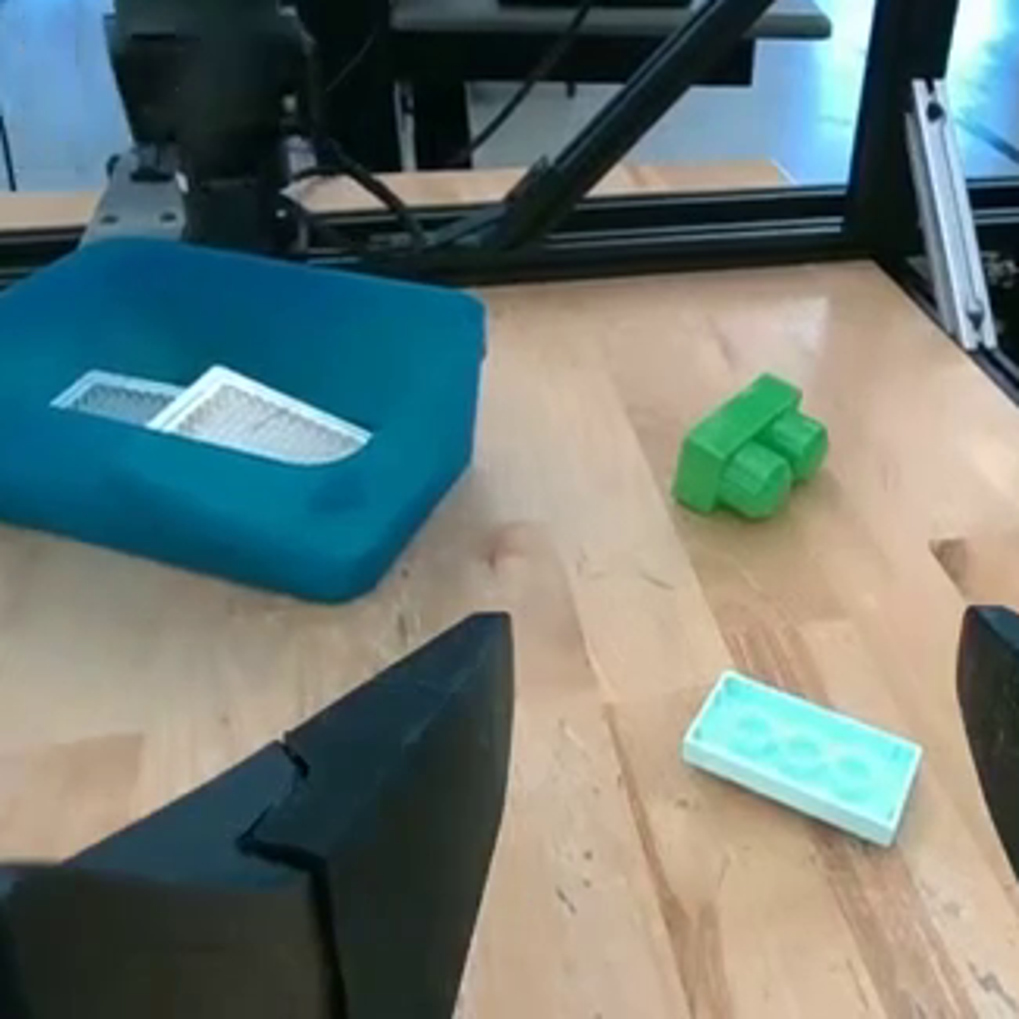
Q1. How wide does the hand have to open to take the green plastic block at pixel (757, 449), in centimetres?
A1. 6.0 centimetres

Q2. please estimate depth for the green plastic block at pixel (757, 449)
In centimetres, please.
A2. 39.7 centimetres

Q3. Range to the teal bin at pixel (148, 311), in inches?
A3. 17.6 inches

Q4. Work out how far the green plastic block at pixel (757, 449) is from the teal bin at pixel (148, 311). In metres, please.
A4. 0.274 metres

